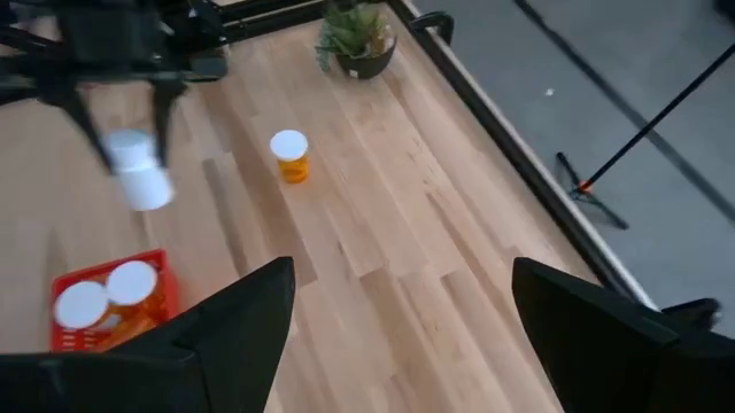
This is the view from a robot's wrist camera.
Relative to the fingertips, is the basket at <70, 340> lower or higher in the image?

Lower.

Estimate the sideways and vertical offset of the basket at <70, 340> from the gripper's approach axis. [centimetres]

Left 31.8 centimetres / down 20.2 centimetres.

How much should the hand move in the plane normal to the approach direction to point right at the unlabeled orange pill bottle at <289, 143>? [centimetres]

Left 11.6 centimetres / down 3.4 centimetres.

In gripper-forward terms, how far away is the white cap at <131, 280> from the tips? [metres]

0.199 metres.

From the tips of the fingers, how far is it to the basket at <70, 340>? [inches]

16.9 inches.

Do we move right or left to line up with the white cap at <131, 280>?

Left.

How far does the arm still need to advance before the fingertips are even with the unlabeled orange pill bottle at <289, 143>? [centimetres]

36.9 centimetres.

